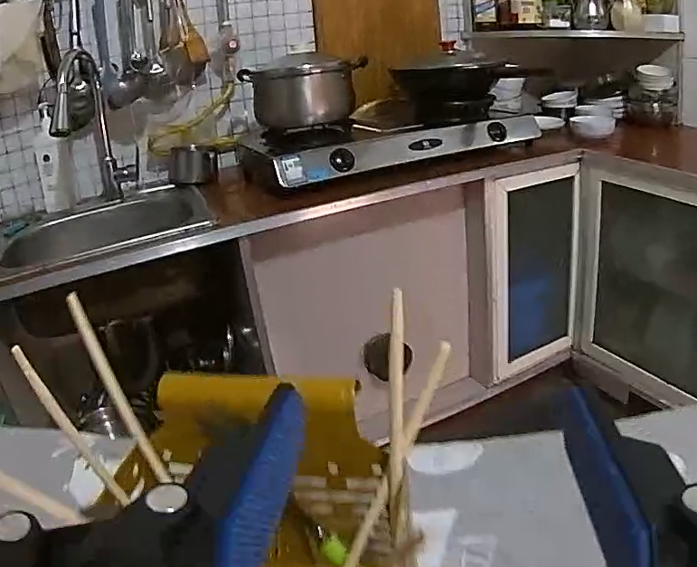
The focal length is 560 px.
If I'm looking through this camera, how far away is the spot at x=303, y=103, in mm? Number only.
1206
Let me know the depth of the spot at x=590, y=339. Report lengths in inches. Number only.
60.2
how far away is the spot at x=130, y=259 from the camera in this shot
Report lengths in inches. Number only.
37.9
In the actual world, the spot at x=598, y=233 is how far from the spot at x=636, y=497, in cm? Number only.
147.1
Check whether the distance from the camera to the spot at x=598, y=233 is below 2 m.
yes
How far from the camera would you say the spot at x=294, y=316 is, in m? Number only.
1.199
